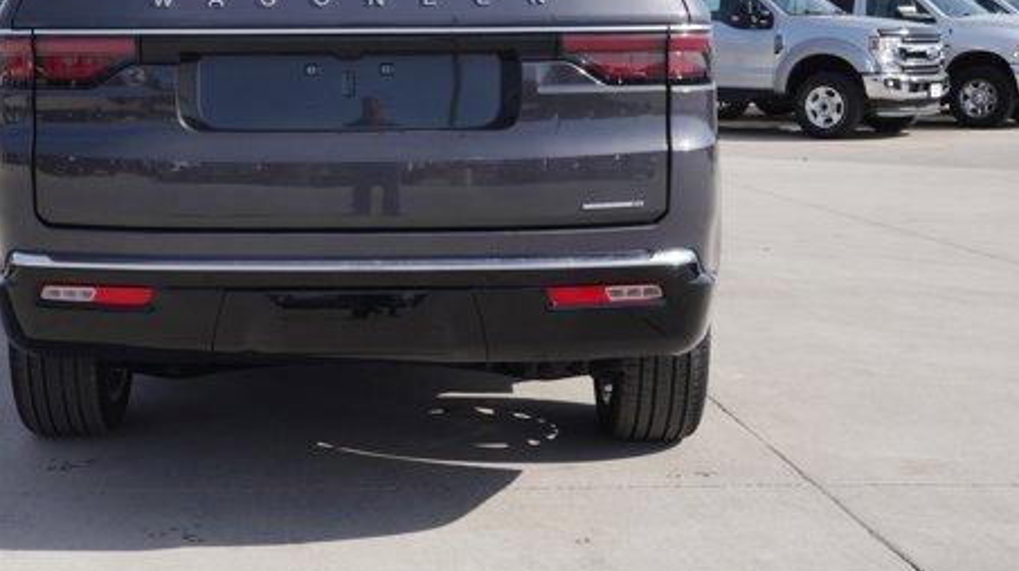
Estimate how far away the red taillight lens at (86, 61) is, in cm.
402.0
